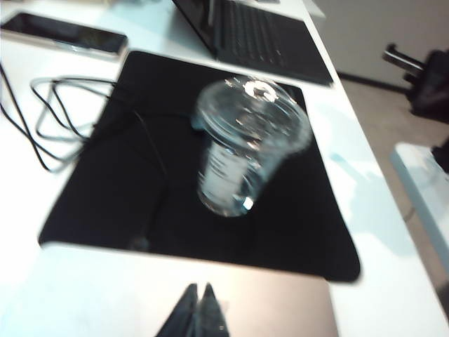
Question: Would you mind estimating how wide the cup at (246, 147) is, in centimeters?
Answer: The true width of the cup at (246, 147) is 12 cm.

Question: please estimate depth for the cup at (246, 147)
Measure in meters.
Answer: Along the camera's viewing axis, the cup at (246, 147) is 0.23 m out.

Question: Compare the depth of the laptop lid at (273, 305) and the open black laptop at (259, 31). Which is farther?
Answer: Of the laptop lid at (273, 305) and the open black laptop at (259, 31), the one farther from the camera is the open black laptop.

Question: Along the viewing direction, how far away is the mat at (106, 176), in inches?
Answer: From where the picture was taken, the mat at (106, 176) is about 12 in away.

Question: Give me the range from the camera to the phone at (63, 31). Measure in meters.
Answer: From the viewpoint of this photo, the phone at (63, 31) is 0.46 m away.

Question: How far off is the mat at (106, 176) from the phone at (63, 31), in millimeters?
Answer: The Euclidean distance from the phone at (63, 31) to the mat at (106, 176) measures 288 mm.

